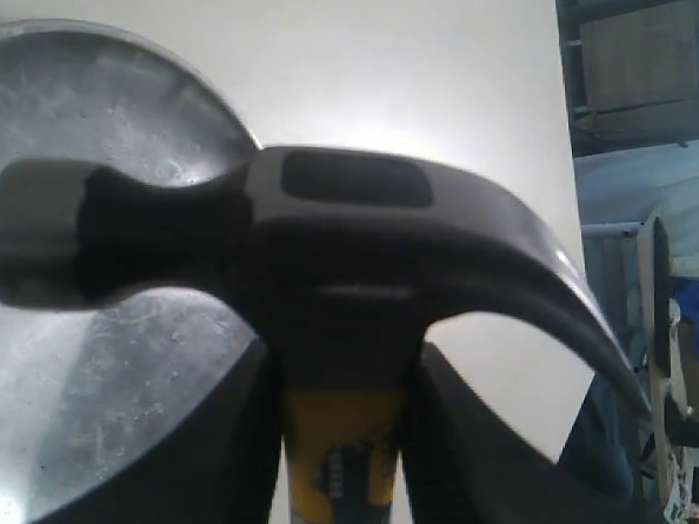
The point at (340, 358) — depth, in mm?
89 millimetres
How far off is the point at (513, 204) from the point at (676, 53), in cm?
345.4 centimetres
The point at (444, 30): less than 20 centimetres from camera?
No
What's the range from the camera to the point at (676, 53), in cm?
294.6 centimetres
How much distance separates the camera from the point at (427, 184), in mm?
84 millimetres
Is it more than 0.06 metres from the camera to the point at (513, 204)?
Yes
